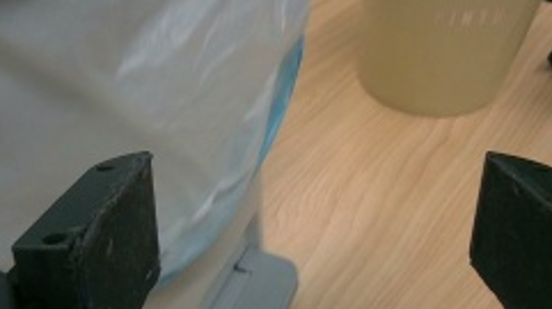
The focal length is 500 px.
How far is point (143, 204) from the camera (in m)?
0.100
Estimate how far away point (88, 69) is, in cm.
11.8
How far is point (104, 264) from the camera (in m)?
0.081
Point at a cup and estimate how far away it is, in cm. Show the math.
Location: (447, 17)
Edge pixels: (363, 20), (530, 20)
Apparent size = 530 - 363 = 167 px
Physical size ≈ 12.7 cm
Depth = focal length * physical size / apparent size = 500 * 12.7 / 167 = 38.0 cm
